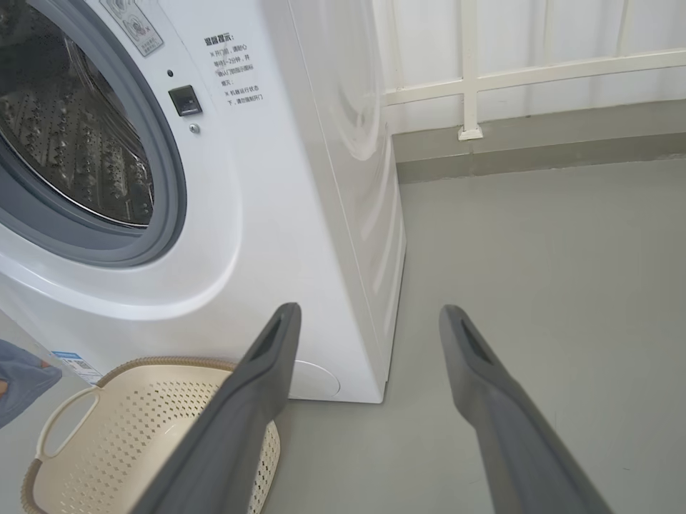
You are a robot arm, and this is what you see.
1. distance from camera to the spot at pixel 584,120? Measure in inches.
approximately 38.5 inches
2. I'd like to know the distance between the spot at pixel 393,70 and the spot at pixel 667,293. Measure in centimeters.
approximately 85.2 centimeters
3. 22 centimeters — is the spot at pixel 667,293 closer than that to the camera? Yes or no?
no
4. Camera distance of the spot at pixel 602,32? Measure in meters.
approximately 0.845 meters
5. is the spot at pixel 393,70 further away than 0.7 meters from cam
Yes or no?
yes
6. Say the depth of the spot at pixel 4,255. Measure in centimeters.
approximately 47.5 centimeters
